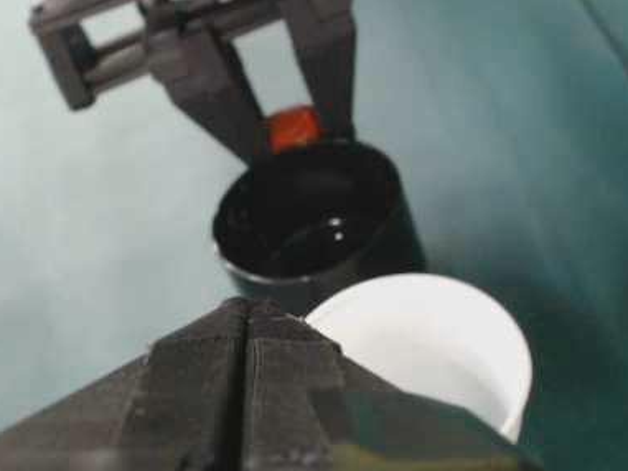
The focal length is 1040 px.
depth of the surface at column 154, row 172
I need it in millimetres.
510
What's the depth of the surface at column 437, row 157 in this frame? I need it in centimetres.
45.9
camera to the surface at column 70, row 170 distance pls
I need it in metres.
0.530
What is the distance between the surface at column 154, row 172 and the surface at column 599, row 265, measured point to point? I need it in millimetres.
222
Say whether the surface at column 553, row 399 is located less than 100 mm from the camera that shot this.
no
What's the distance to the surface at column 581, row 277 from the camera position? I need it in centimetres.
39.8
